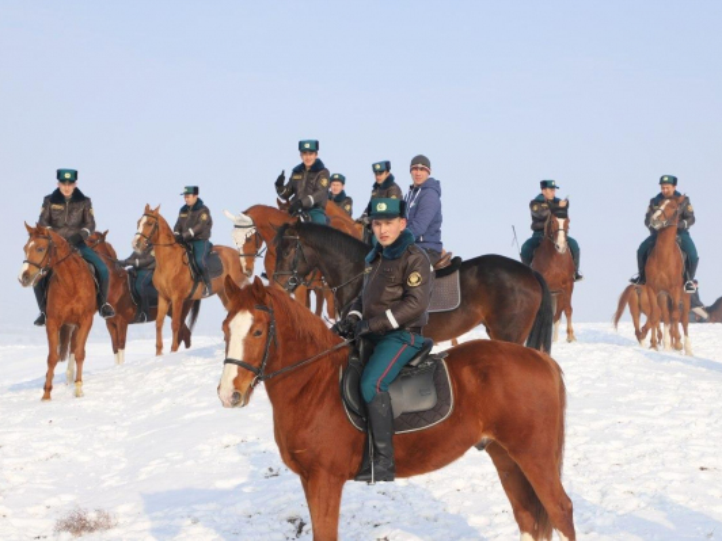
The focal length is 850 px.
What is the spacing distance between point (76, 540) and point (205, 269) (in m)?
12.4

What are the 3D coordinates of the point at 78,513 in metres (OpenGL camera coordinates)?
(-3.18, -2.73, -9.53)

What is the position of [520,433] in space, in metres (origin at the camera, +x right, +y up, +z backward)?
(1.25, -1.27, -6.61)

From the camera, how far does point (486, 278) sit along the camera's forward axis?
40.0 ft

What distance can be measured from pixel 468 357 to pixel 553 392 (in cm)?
73

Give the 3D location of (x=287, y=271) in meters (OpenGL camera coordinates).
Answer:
(-1.15, -0.02, -13.16)

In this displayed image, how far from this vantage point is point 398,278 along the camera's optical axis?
6580mm

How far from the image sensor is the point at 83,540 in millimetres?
8841

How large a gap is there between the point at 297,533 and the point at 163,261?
12733 millimetres

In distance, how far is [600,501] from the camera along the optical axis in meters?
9.38

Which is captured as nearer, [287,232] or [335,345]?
[335,345]

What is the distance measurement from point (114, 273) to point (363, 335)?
16.7 meters

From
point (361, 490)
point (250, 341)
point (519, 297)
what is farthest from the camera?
point (519, 297)

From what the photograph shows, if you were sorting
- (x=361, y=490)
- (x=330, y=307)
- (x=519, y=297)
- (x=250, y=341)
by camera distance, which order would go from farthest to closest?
1. (x=330, y=307)
2. (x=519, y=297)
3. (x=361, y=490)
4. (x=250, y=341)

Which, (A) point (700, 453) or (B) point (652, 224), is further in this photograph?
(B) point (652, 224)

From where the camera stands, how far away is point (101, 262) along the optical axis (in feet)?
56.6

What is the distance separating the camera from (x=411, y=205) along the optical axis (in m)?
11.9

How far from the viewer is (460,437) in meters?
6.59

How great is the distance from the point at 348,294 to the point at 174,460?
3.34 metres

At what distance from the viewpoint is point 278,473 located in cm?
1050

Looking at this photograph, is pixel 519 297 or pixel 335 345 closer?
pixel 335 345

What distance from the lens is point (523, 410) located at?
21.6ft

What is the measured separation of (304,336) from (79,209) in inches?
477
